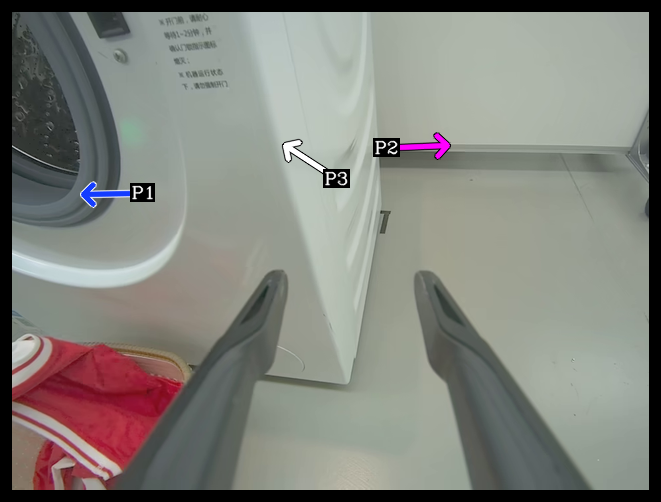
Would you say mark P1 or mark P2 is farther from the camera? Mark P2
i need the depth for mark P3 231 millimeters
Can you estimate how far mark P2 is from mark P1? 798 millimeters
